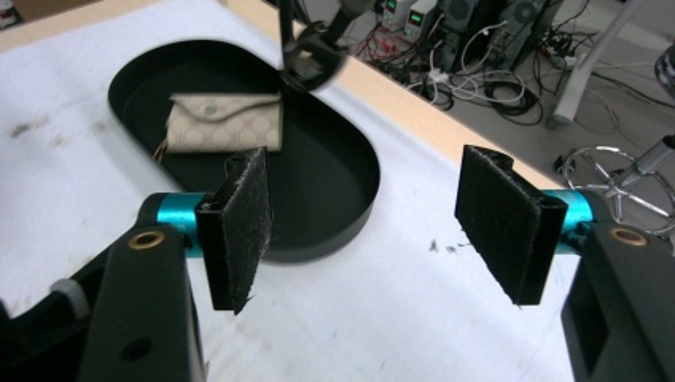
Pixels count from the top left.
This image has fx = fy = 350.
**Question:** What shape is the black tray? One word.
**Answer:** Oval

**Question:** ok so the spot at <573, 38> and the spot at <276, 35>, which one is further away from the camera in this shot
**Answer:** spot at <573, 38>

**Question:** is the spot at <593, 80> behind the spot at <366, 288> depth-wise
**Answer:** yes

**Question:** What distance separates the pouch at <222, 121> from the camera in cm?
**Answer:** 31.4

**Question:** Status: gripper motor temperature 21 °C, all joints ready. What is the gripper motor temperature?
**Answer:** 21 °C

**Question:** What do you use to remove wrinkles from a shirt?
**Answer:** An iron

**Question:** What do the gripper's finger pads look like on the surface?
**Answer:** They are black and rough, with frayed edges.

**Question:** For this image, is the black tray at <351, 198> less than 10cm away from the camera?
**Answer:** no

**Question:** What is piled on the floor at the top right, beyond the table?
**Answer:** It is a tangle of cables.

